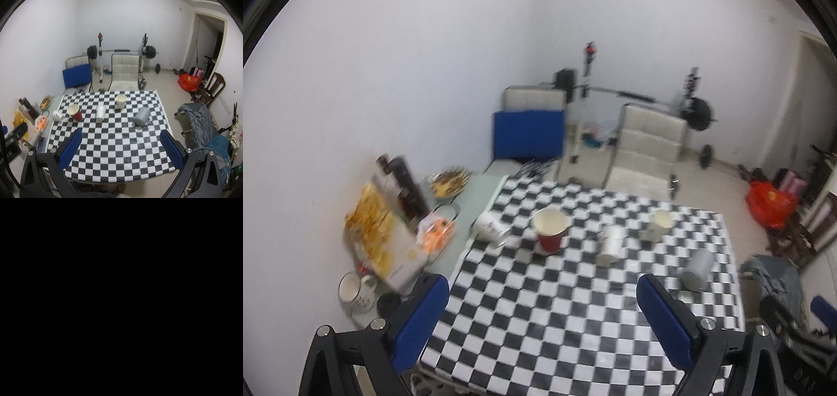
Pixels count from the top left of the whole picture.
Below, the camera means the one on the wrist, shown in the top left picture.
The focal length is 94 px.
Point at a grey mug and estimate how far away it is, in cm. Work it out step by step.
Position in the image: (141, 116)
Opposite edges: (141, 127), (142, 107)
Size in pixels = sqrt((142 - 141)^2 + (127 - 107)^2) = 20 px
True size ≈ 13.4 cm
Depth = focal length * true size / size in pixels = 94 * 13.4 / 20 = 63.0 cm
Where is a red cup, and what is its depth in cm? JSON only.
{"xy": [75, 112], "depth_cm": 55.8}
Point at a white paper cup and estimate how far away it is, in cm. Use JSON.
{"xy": [100, 113], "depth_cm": 61.3}
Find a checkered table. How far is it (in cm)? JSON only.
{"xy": [115, 141], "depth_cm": 54.4}
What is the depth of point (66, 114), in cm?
66.8
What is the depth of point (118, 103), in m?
0.66
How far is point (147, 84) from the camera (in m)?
2.12
